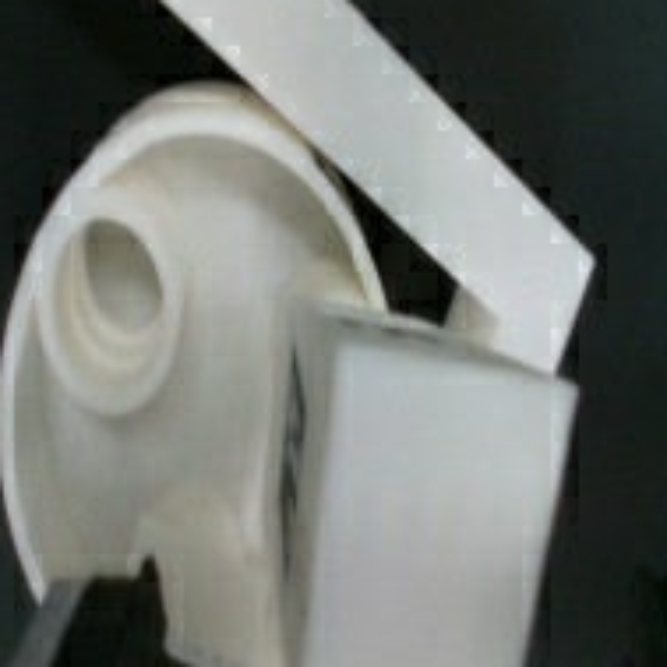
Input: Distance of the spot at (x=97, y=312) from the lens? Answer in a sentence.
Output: Relative to the camera, the spot at (x=97, y=312) sits at a depth of 15.7 cm.
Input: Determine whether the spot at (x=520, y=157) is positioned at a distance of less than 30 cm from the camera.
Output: Yep.
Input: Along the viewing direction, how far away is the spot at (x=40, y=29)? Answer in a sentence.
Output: From the lens, the spot at (x=40, y=29) is about 14.9 cm away.
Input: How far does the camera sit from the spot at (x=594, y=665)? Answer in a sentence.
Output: Seen from the camera, the spot at (x=594, y=665) lies at a depth of 21.5 cm.
